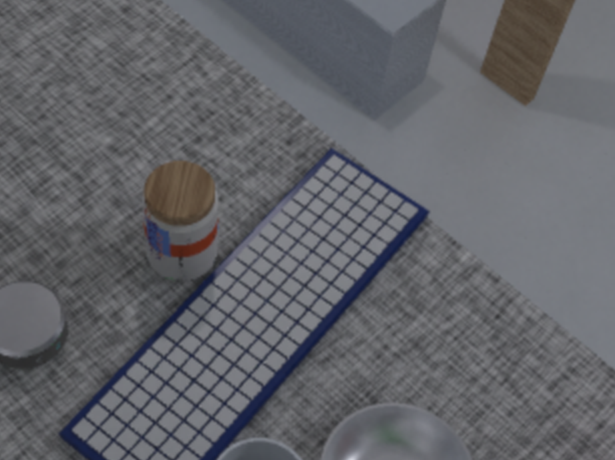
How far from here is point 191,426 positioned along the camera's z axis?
992 mm

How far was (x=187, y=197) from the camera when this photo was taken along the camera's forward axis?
1008 millimetres

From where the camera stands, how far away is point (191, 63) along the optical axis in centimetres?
125.0

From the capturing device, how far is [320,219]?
1127 mm

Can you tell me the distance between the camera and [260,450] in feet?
2.977

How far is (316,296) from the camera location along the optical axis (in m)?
1.077

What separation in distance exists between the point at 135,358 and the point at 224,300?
0.353 ft

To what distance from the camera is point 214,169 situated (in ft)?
3.843

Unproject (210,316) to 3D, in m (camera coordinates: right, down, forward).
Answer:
(-0.097, 0.086, 1.054)

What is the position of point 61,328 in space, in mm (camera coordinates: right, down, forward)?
(-238, 95, 1017)

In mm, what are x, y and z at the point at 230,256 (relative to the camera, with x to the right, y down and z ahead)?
(-80, 27, 1097)

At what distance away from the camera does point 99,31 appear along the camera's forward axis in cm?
126.6

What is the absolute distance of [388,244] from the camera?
1.121m
